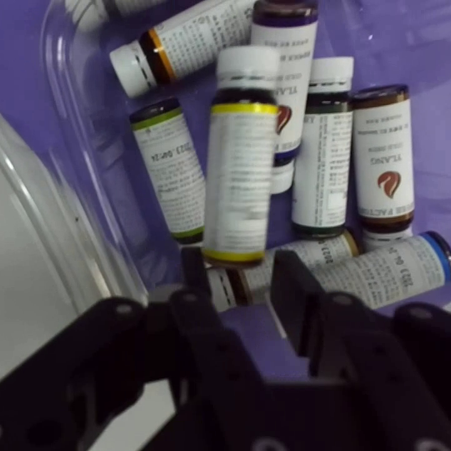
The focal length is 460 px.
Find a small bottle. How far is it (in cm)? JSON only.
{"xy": [322, 158], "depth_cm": 19.6}
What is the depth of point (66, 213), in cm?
22.4
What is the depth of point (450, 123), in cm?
21.8
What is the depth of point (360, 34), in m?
0.205
